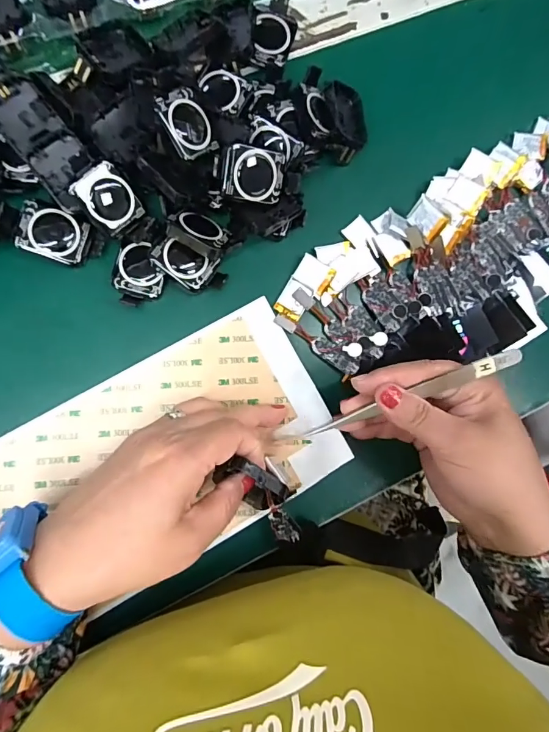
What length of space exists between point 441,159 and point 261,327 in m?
0.181

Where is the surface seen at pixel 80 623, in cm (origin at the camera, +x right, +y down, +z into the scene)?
(-11.0, 14.7, 24.3)

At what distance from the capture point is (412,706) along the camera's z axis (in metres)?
0.170

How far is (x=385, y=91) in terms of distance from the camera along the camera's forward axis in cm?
31.1

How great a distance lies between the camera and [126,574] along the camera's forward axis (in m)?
0.197

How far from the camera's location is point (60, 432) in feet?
0.871

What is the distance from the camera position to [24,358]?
0.274 meters

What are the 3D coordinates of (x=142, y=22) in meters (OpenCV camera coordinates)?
(-0.085, -0.222, 0.276)

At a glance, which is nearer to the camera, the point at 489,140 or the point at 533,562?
the point at 533,562

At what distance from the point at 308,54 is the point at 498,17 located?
157mm

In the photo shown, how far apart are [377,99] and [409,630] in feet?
1.100

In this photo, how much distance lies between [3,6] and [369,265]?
0.283m

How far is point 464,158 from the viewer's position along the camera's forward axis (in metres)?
0.307

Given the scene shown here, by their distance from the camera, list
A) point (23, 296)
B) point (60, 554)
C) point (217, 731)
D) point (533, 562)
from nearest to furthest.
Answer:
point (217, 731) < point (60, 554) < point (533, 562) < point (23, 296)

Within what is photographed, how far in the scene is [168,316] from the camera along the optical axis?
28.4 cm

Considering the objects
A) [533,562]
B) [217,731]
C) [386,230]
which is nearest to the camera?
[217,731]

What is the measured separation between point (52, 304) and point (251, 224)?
13.6cm

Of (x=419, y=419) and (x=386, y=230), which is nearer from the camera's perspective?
(x=419, y=419)

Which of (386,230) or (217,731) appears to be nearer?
(217,731)

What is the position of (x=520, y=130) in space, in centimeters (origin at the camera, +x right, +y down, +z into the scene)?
(18.6, -17.8, 32.4)

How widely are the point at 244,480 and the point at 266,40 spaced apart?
0.949 ft

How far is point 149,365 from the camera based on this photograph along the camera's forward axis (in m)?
0.275

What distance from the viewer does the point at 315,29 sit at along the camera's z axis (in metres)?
0.304
